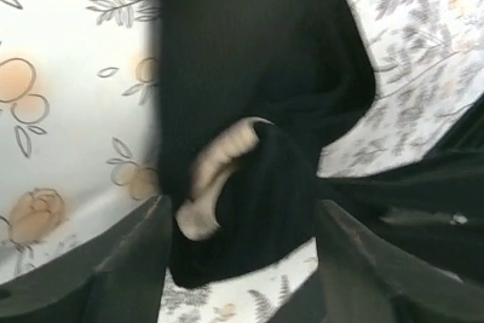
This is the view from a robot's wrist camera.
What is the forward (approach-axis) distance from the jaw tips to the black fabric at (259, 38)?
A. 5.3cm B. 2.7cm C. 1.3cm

A. 5.3cm

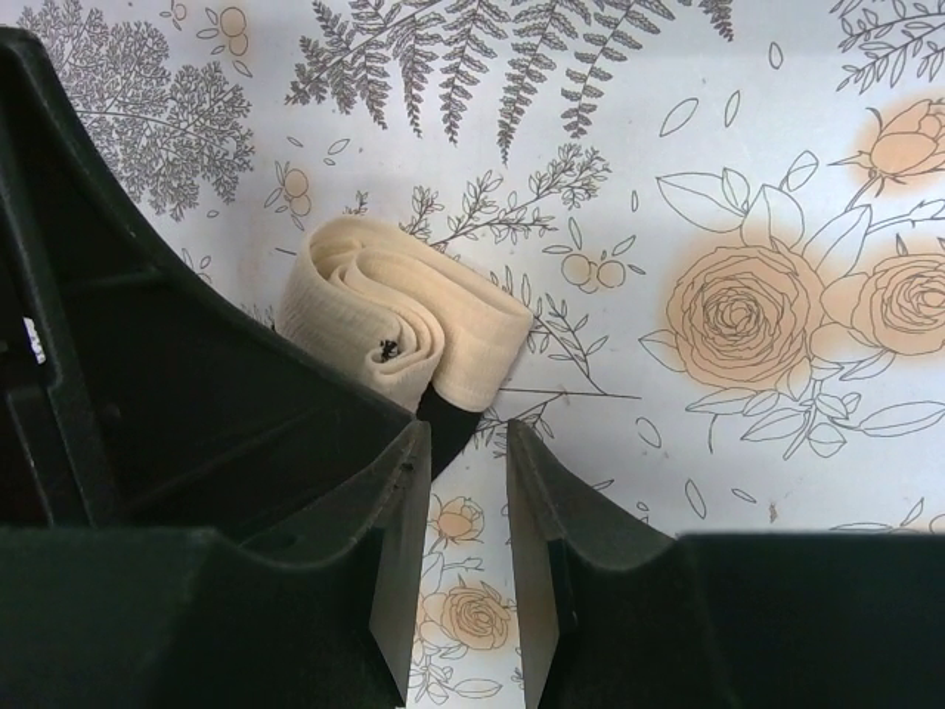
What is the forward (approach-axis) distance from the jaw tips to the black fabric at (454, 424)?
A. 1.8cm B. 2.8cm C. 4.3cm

B. 2.8cm

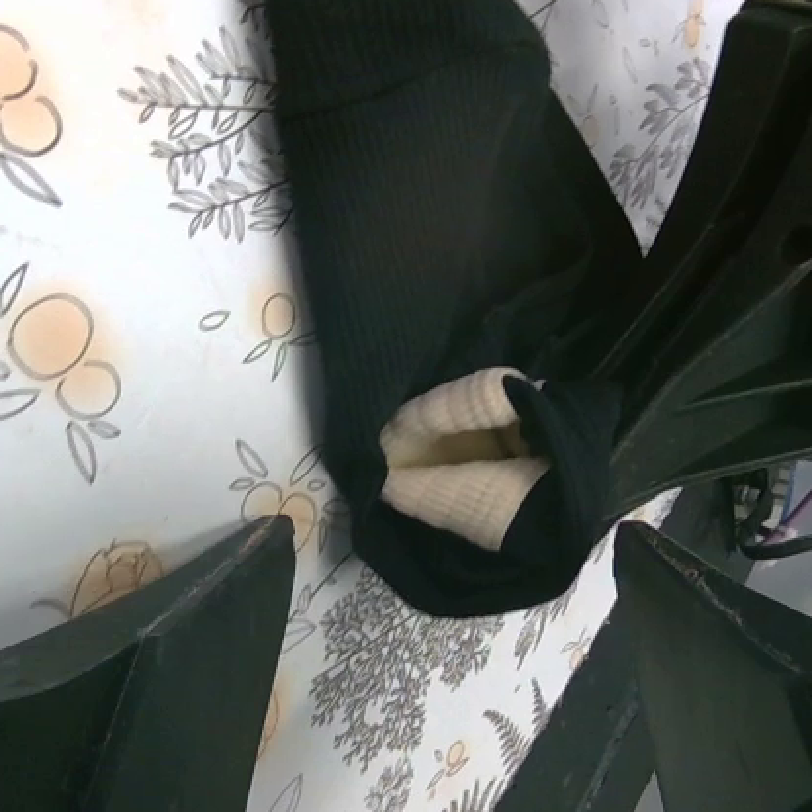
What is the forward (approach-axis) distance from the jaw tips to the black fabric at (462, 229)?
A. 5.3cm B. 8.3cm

A. 5.3cm

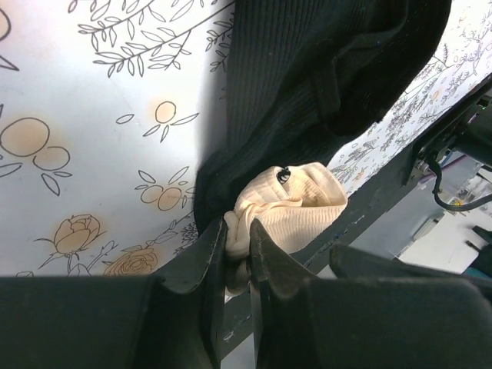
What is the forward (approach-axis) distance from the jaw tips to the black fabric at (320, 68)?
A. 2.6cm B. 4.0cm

B. 4.0cm

